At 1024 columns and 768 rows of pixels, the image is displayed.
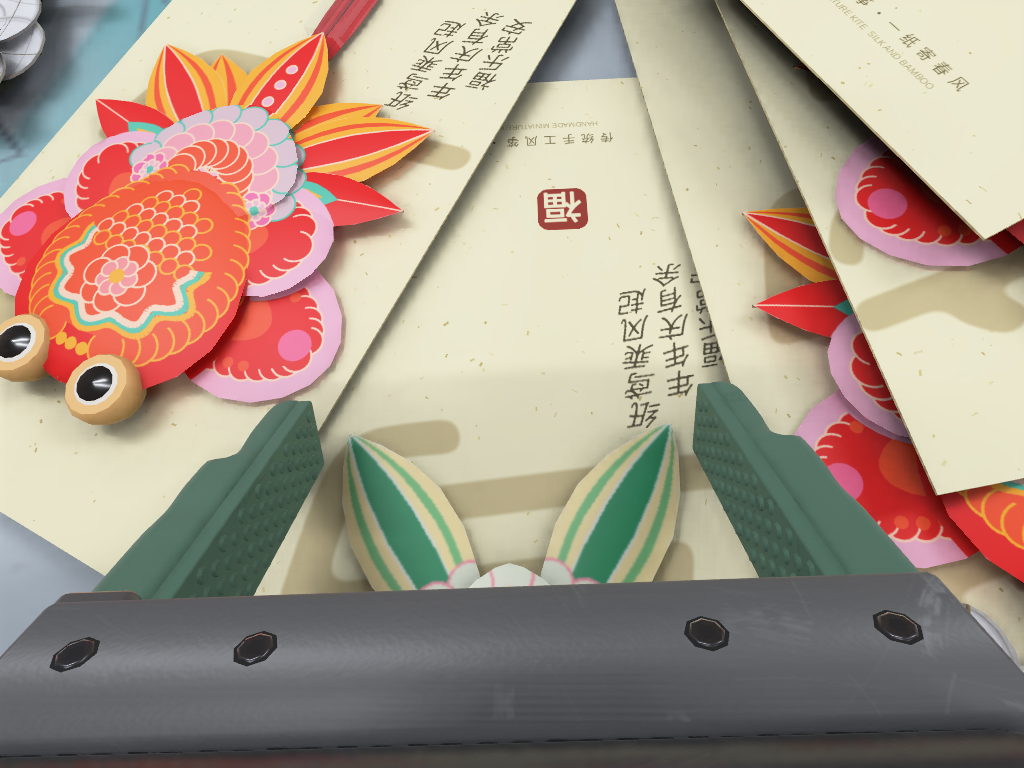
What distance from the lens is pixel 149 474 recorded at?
175 millimetres

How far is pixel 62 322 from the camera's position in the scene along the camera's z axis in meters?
0.181

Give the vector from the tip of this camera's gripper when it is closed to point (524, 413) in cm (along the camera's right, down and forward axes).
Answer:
(0.5, -0.2, 1.3)

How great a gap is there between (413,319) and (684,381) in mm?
84

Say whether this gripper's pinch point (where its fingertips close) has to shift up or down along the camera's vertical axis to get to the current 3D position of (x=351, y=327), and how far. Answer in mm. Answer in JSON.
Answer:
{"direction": "up", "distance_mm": 28}

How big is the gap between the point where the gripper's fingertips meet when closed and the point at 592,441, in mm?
27

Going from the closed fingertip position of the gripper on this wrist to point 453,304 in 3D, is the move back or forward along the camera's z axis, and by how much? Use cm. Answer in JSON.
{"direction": "forward", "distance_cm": 2.7}

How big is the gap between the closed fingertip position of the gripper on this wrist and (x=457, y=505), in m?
0.026

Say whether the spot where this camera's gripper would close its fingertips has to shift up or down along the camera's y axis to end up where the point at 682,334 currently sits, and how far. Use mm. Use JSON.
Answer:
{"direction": "up", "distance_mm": 26}

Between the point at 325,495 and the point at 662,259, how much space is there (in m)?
0.124

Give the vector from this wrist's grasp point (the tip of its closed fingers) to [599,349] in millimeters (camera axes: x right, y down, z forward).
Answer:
(28, -21, 19)

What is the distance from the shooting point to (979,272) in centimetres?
16.3

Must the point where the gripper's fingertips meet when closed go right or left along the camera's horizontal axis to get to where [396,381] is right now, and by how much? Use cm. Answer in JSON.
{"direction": "left", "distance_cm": 3.3}

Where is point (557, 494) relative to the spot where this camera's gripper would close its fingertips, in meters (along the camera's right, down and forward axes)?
(0.014, 0.019, 0.004)

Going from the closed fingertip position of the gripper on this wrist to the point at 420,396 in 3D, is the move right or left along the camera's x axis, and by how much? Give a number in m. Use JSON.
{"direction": "left", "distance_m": 0.025}

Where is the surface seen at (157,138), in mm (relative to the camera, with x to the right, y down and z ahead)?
(-122, -84, 209)

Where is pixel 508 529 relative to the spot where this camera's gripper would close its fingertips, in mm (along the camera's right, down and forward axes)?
(1, 28, 1)

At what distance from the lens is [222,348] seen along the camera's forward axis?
183 mm

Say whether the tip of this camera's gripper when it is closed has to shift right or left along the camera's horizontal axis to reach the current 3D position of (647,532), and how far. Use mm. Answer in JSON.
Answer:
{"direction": "right", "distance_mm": 37}

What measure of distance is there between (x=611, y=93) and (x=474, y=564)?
169mm
